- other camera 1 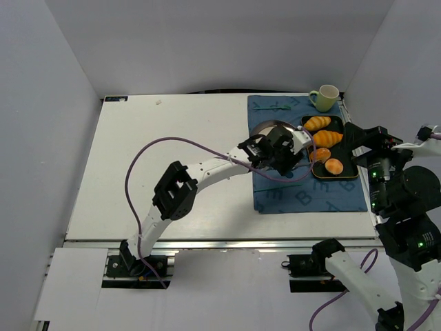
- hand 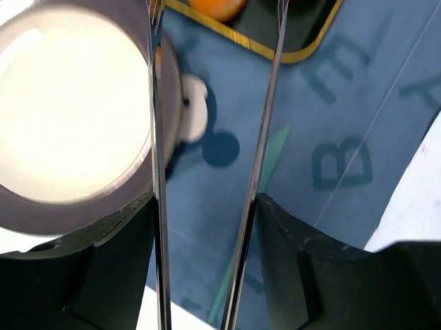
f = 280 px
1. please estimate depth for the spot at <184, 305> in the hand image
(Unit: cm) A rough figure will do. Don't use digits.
Twenty-five centimetres
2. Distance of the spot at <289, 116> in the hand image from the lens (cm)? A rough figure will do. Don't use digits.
Twenty-five centimetres
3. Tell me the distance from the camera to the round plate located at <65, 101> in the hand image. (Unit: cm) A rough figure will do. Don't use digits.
Twenty-four centimetres
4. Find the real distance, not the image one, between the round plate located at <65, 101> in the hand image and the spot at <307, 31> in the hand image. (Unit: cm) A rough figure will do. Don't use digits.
Twenty-two centimetres
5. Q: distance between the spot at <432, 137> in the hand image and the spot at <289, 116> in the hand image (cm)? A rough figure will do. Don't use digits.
Thirteen centimetres
